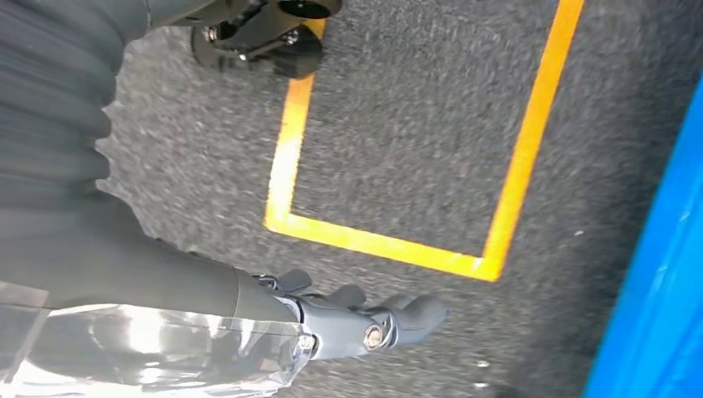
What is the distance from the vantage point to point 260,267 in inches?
35.38

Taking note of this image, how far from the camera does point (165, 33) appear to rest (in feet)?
2.659

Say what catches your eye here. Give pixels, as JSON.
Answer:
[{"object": "yellow tape", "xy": [289, 166]}]

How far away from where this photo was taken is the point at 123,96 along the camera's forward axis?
2.683 feet

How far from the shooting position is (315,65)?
0.822 m

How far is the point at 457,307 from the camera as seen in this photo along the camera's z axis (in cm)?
95.5

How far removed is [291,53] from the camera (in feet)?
2.607
